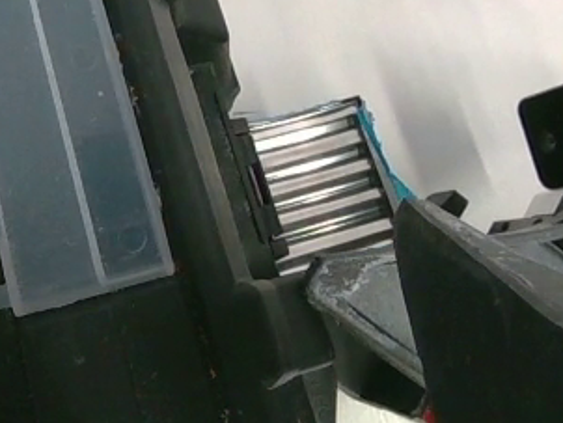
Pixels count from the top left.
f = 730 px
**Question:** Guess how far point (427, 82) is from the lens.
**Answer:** Approx. 387 mm

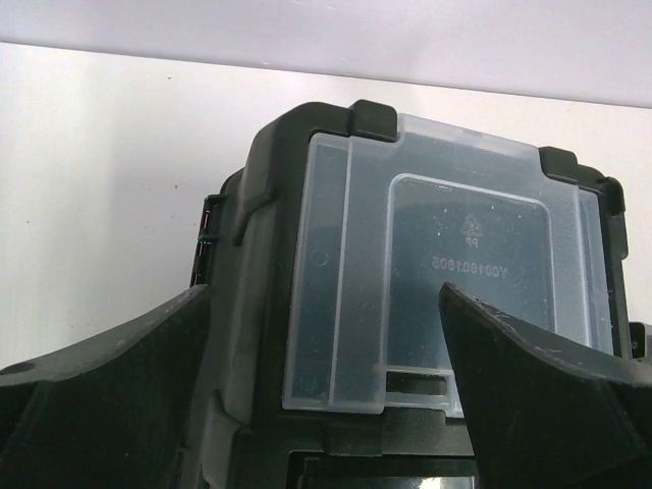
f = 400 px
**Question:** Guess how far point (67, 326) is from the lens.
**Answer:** Approx. 290 mm

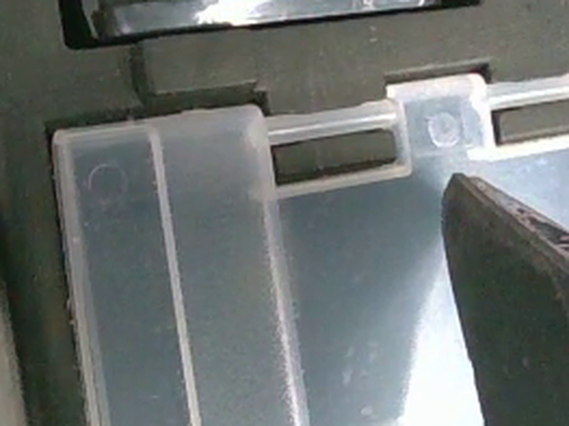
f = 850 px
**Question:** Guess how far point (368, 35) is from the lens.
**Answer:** Approx. 183 mm

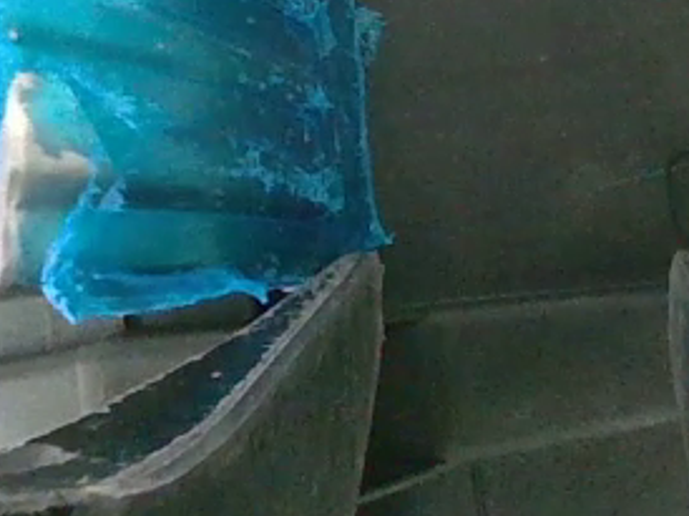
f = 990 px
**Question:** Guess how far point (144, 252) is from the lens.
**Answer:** Approx. 121 mm

